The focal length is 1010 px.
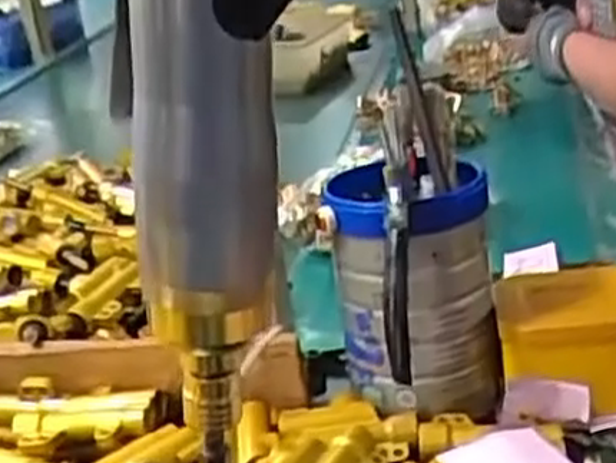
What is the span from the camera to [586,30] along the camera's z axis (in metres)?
1.227

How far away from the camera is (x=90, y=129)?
160.5 cm

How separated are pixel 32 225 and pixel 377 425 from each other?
1.655 feet

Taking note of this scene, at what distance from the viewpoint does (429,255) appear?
1.936ft

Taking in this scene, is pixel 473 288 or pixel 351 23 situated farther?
pixel 351 23

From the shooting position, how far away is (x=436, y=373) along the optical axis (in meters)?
0.618

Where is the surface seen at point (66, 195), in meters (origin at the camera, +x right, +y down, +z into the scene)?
(-0.251, -0.036, 1.096)

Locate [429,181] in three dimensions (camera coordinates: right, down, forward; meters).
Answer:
(0.077, -0.032, 0.636)

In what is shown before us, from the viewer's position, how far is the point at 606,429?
0.599 m

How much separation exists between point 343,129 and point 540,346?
809 mm

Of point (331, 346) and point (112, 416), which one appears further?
point (331, 346)

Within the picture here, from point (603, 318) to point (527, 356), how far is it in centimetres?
5.2

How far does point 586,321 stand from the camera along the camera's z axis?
60.0 cm

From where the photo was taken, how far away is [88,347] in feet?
2.196

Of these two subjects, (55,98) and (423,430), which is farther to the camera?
(55,98)

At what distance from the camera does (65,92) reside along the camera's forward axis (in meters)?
2.082

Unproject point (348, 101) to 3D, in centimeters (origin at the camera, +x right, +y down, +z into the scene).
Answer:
(5.6, -17.5, 137.3)

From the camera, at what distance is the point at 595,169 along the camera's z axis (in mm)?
1063

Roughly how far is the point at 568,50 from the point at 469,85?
0.256 m

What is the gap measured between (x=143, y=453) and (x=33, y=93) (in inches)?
57.49

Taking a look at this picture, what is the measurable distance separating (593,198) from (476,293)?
41.2cm

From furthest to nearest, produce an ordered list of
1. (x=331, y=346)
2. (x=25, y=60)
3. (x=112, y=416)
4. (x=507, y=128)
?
1. (x=25, y=60)
2. (x=507, y=128)
3. (x=331, y=346)
4. (x=112, y=416)

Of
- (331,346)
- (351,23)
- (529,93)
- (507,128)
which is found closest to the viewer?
(331,346)
